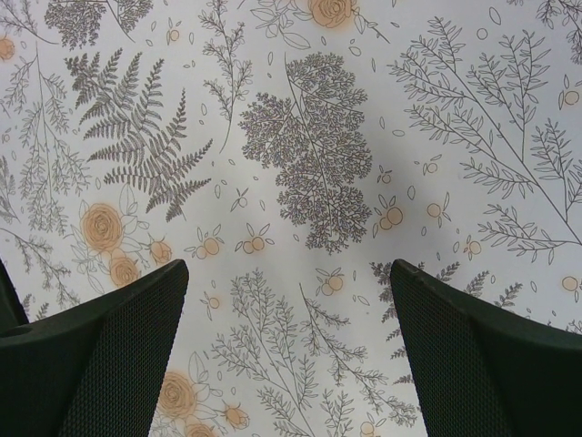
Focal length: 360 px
Point x=62, y=117 appears at a camera distance of 28.9 cm.
As far as I can tell, point x=374, y=421 is 24.6 cm from the camera.
Out of point x=486, y=397 and point x=368, y=390, the one further from the camera is point x=368, y=390.
In the depth comparison of point x=518, y=111 and point x=340, y=320, the closer one is point x=518, y=111.
Seen from the camera, point x=55, y=318 lies at a depth of 8.7 cm.
The 3D distance between point x=518, y=111 and point x=62, y=117 comes to 33.2 cm.
Taking depth into account, point x=55, y=318 and point x=486, y=397 are 10.2 cm apart.
